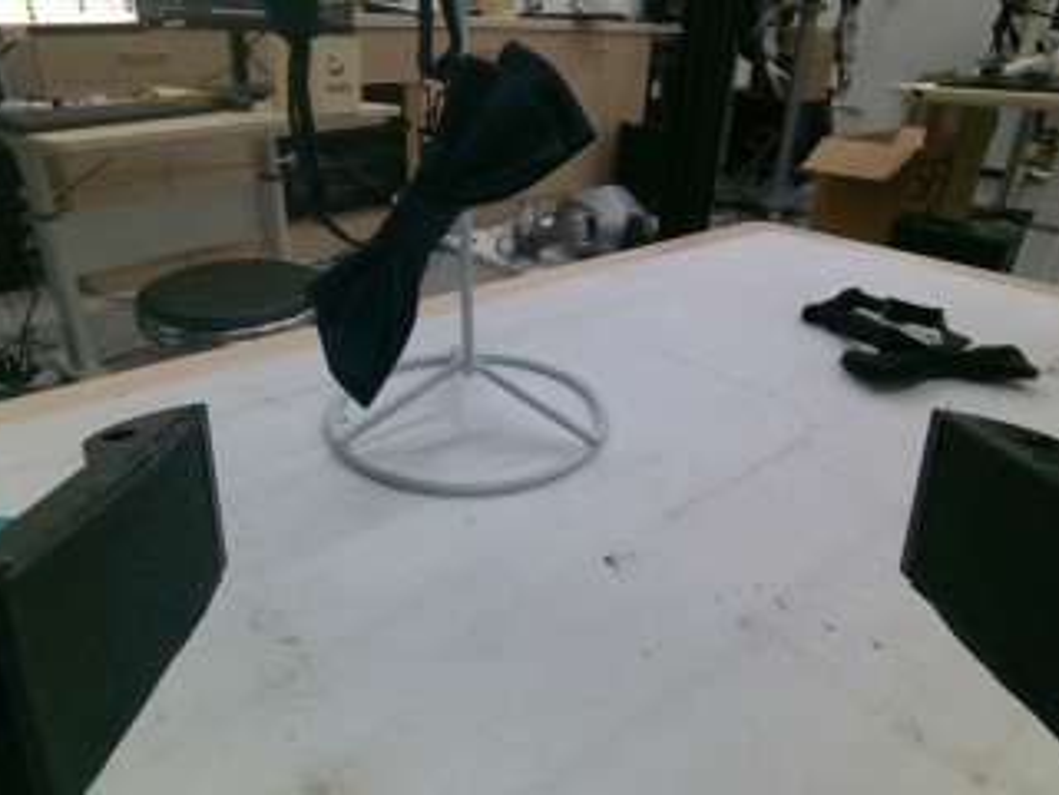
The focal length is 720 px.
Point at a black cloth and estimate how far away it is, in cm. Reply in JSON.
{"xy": [511, 130], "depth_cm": 21.0}
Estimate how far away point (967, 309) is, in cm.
51.1
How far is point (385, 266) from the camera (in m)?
0.237
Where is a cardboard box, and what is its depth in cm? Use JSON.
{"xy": [901, 173], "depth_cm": 203.0}
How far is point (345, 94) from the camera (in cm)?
153.9
